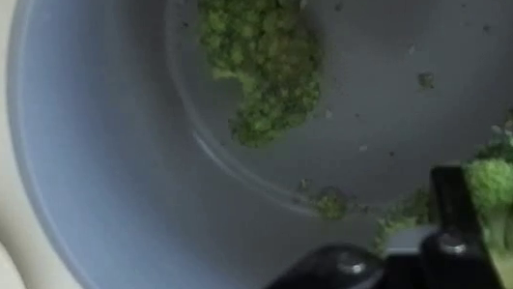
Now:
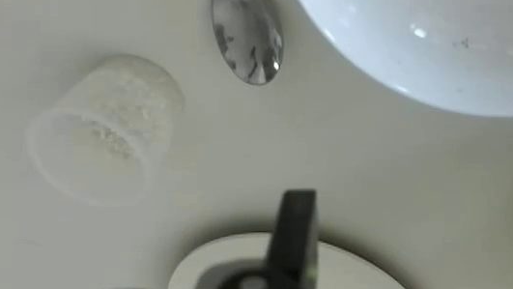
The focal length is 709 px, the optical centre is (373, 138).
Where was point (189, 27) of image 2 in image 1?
out of view
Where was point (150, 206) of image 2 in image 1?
out of view
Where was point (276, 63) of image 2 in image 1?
out of view
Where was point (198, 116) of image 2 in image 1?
out of view
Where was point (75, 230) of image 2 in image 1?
out of view
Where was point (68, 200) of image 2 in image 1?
out of view
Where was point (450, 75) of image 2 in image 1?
out of view
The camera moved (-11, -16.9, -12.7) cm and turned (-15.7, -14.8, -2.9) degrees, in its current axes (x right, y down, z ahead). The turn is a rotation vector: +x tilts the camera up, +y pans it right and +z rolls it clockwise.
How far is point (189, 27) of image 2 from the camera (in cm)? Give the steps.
In image 1: out of view, so can't triangulate
Depth ~ 39.6 cm
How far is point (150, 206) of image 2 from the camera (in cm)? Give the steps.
In image 1: out of view, so can't triangulate
Depth ~ 49.5 cm
